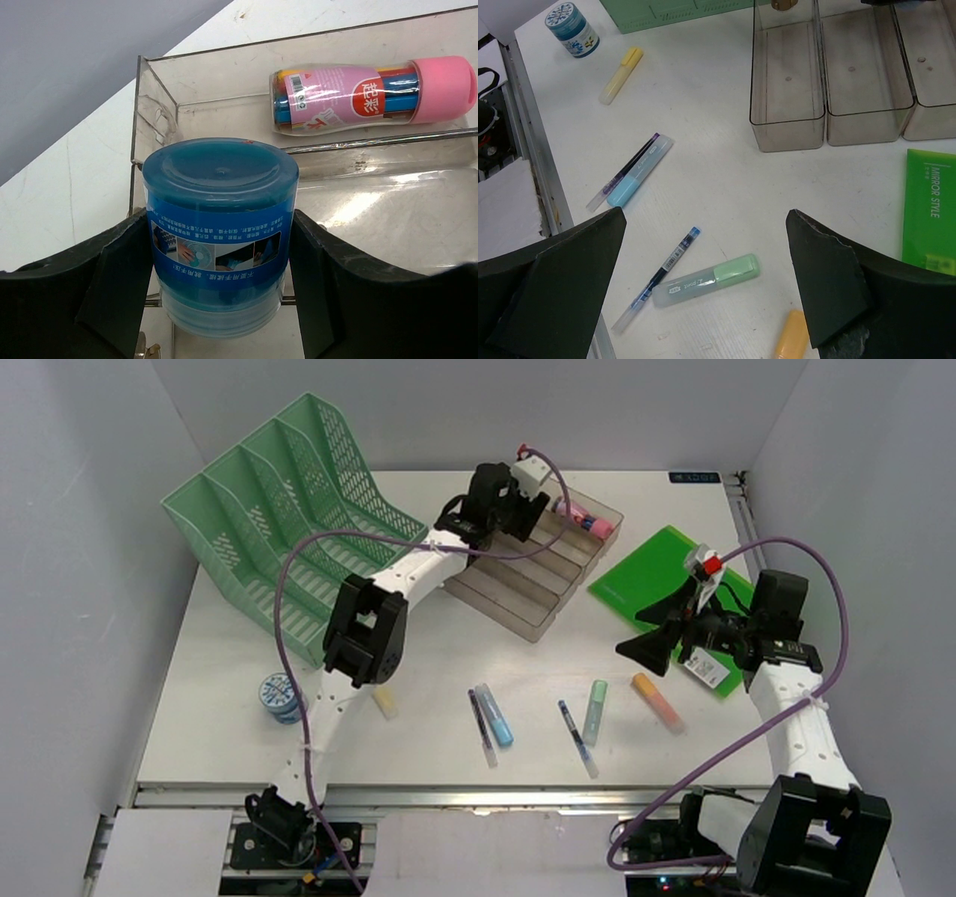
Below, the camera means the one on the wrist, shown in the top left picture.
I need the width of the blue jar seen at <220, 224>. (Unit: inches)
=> It's about 2.2in across.
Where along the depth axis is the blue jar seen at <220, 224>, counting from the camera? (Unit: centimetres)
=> I'd estimate 9.6cm.
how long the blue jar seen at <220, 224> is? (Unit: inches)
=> Probably 3.4in.
